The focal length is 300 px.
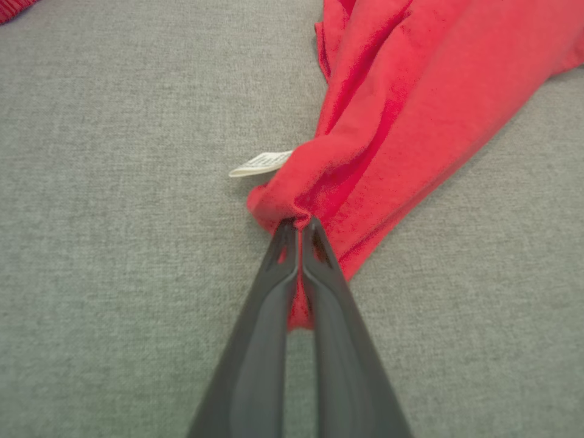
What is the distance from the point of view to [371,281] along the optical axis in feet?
0.355

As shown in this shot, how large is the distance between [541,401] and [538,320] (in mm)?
27

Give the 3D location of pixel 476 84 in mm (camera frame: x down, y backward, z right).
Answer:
(-61, -132, 84)

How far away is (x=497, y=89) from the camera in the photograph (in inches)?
5.27

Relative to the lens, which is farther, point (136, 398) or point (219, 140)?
point (219, 140)

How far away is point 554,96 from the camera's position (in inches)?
6.83

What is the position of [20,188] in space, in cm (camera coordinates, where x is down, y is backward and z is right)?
(-1.1, -10.4, -9.8)

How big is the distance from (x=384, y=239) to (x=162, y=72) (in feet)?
0.424

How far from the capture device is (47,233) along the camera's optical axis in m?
0.098

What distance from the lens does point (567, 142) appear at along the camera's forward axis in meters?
0.155

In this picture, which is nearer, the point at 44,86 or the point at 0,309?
the point at 0,309

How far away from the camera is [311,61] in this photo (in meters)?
0.160

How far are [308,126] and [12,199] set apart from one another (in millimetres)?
118

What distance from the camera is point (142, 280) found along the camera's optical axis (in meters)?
0.097

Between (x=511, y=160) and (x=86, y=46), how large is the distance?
0.219 m

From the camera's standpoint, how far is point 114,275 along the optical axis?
0.096 metres

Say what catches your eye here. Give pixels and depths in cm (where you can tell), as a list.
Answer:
- white label (261, 163)
- garment (425, 103): 12.7 cm

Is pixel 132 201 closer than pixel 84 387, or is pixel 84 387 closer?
pixel 84 387
